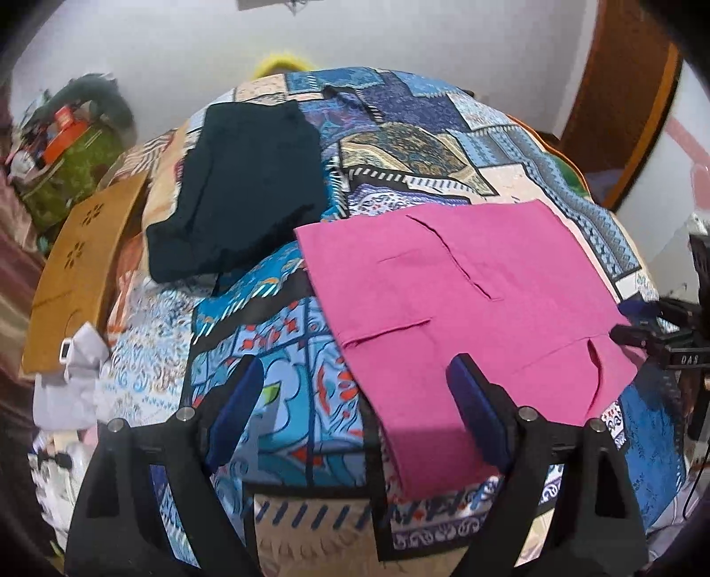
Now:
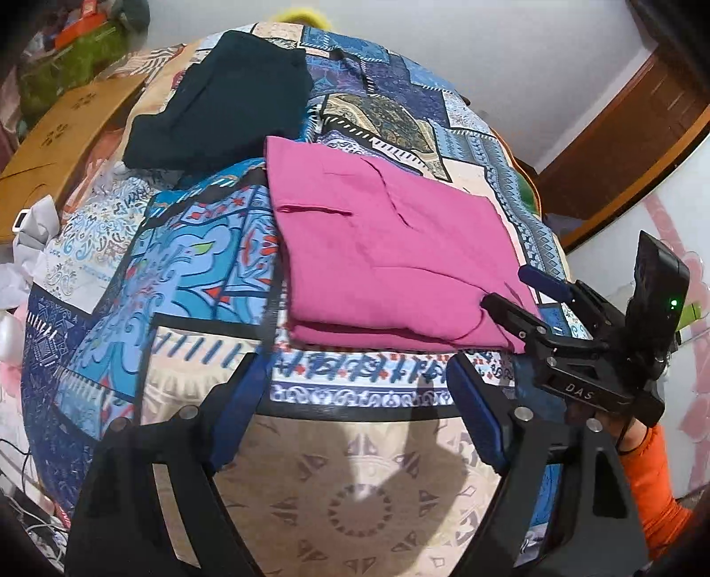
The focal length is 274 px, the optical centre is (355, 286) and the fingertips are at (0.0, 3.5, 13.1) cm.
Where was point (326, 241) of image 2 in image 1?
[414, 379]
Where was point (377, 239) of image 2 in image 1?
[467, 345]
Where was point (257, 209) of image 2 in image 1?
[317, 335]
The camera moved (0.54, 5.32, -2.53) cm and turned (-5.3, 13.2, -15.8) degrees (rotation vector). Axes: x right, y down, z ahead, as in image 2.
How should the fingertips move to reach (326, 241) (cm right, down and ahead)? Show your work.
Same point in image 1: (414, 379)
Lens distortion: small
With the camera's turn undone = (414, 379) rotated by (5.3, -13.2, 15.8) degrees = (327, 354)
Disparity in y = 354 - 241 = 113 px
Pixels from centre = 354 - 286 = 68 px
Depth = (focal length × move down - pixels from centre × move ahead) / disparity = (274 × 5.32 - 68 × (-2.53)) / 113 = (1457.68 - (-172.04)) / 113 = 1629.72 / 113 = 14.4 cm
Right of the camera = (x - centre x) × depth / focal length = (326 - 355) × 14.4 / 274 = -1.5 cm
Down from the camera = (y - centre y) × depth / focal length = (241 - 286) × 14.4 / 274 = -2.4 cm
Offset = (right, down, depth) - fingertips = (-1.5, -2.4, 14.4) - (0.0, 3.5, 13.1) = (-1.5, -5.9, 1.3) cm
If I closed now, would that point be between the fingertips? no
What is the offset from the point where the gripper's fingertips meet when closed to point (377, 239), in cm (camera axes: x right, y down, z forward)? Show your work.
Same point in image 1: (467, 345)
Lens distortion: small
With the camera's turn undone = (467, 345) rotated by (5.3, -13.2, 15.8) degrees = (383, 334)
Disparity in y = 334 - 239 = 95 px
Pixels from centre = 334 - 286 = 48 px
Depth = (focal length × move down - pixels from centre × move ahead) / disparity = (274 × 5.32 - 48 × (-2.53)) / 95 = (1457.68 - (-121.44)) / 95 = 1579.12 / 95 = 16.6 cm
Right of the camera = (x - centre x) × depth / focal length = (377 - 355) × 16.6 / 274 = 1.3 cm
Down from the camera = (y - centre y) × depth / focal length = (239 - 286) × 16.6 / 274 = -2.8 cm
Offset = (right, down, depth) - fingertips = (1.3, -2.8, 16.6) - (0.0, 3.5, 13.1) = (1.3, -6.3, 3.5) cm
If I closed now, would that point be between the fingertips? no
